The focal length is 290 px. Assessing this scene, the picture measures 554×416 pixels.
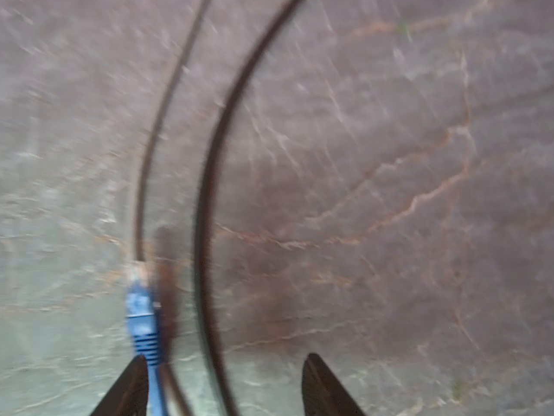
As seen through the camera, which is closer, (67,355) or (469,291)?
(67,355)

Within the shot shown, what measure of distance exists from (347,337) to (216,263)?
2.80 inches

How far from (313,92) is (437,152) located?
0.236 ft

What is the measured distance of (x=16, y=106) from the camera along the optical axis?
149 mm

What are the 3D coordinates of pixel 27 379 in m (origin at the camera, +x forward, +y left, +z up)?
(0.124, 0.123, -0.080)

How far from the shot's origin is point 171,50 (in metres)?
0.167

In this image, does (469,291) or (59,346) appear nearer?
(59,346)

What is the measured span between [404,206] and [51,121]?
0.202 m

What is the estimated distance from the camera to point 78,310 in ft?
0.437

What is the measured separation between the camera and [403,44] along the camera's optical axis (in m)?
0.185

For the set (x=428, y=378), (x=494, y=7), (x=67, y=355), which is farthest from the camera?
(x=494, y=7)

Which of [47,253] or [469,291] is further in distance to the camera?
[469,291]

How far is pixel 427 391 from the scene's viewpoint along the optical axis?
0.491 ft

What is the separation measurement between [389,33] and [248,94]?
9.0cm

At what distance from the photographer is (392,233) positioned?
0.162m

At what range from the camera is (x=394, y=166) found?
169 millimetres

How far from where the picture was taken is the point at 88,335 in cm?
13.2

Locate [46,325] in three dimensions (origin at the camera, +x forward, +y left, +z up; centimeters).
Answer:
(13.0, 11.8, -5.6)

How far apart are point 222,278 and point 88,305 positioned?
7.0cm

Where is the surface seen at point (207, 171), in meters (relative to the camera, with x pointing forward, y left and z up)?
(0.155, 0.039, 0.019)

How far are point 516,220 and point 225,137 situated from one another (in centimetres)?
15.3

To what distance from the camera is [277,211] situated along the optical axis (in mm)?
157

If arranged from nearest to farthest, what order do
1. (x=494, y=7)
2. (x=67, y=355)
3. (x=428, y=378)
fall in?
(x=67, y=355) < (x=428, y=378) < (x=494, y=7)
